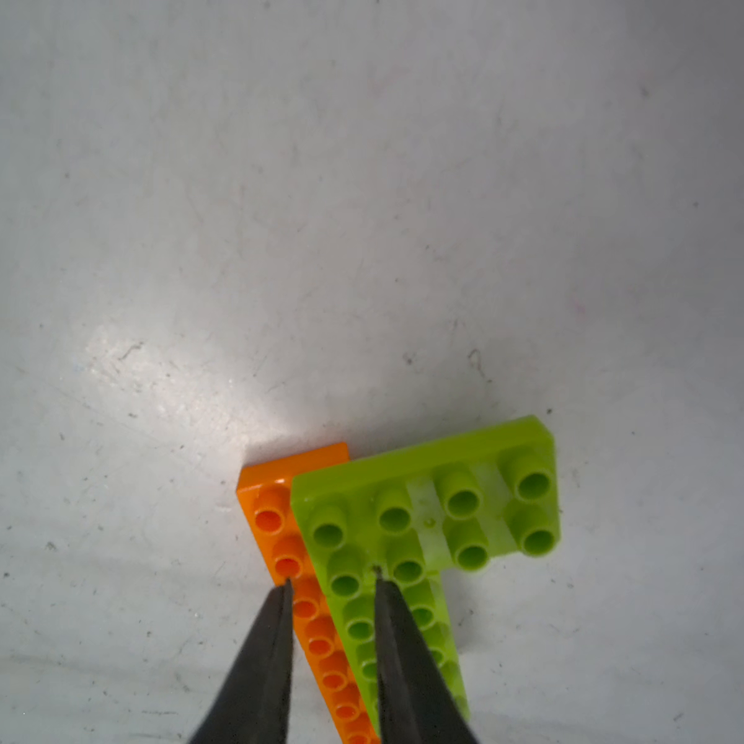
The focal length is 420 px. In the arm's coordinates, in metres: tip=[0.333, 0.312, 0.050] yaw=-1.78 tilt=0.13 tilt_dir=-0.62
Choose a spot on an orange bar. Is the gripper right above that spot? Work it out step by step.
Orange bar: at (312, 619)
Where the gripper would land: (337, 579)
Error right in the picture ≈ -0.007 m
Error up in the picture ≈ -0.023 m
Picture right, in the arm's axes = (cos(yaw), sin(yaw)) = (cos(-1.78), sin(-1.78)) = (-0.208, -0.978)
Picture up, in the arm's axes = (-sin(yaw), cos(yaw)) = (0.978, -0.208)
Move = error right × picture right + error up × picture up = -0.007 × (-0.208, -0.978) + (-0.023) × (0.978, -0.208) = (-0.021, 0.012) m
Target = tip + move = (0.333, 0.312) + (-0.021, 0.012) = (0.312, 0.324) m
Length of the move = √((-0.021)² + 0.012²) = 0.024 m
Lined up (within 0.02 m)? 0.024 ≥ 0.02, so no
